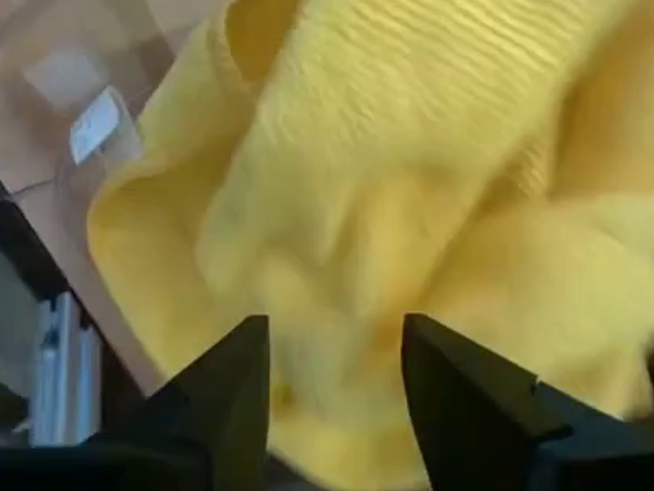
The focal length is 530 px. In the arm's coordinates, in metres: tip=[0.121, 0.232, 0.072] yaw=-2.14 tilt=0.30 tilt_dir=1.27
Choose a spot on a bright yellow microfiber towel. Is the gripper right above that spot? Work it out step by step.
Bright yellow microfiber towel: pixel (458, 128)
Going straight down, the gripper lands at: (354, 310)
Offset right in the picture ≈ 0.016 m
Offset up in the picture ≈ 0.041 m
Picture right, in the arm's axes = (cos(yaw), sin(yaw)) = (cos(-2.14), sin(-2.14)) = (-0.539, -0.842)
Picture up, in the arm's axes = (-sin(yaw), cos(yaw)) = (0.842, -0.539)
Move = offset right · picture right + offset up · picture up = 0.016 · (-0.539, -0.842) + 0.041 · (0.842, -0.539) = (0.026, -0.036) m
Target = tip + move = (0.121, 0.232) + (0.026, -0.036) = (0.147, 0.196) m
Length of the move = √(0.026² + (-0.036)²) = 0.044 m
Lined up (within 0.02 m)? 0.044 ≥ 0.02, so no
